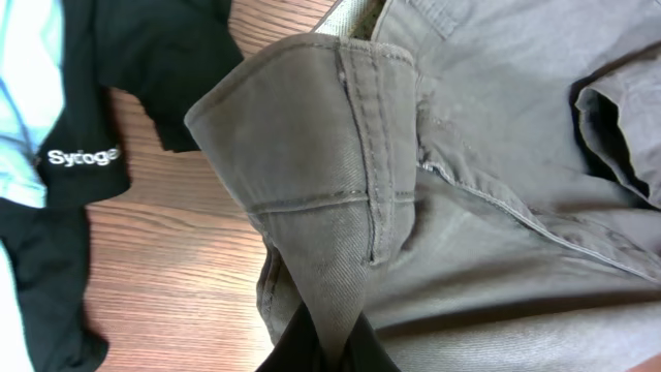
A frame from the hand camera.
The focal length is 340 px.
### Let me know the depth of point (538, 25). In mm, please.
approx. 258 millimeters

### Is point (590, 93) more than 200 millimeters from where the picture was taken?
yes

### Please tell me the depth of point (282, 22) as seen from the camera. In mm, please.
approx. 233 millimeters

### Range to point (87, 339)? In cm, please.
approx. 26.9 centimeters

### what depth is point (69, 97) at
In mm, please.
approx. 208 millimeters

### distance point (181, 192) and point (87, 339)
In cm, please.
approx. 14.6 centimeters

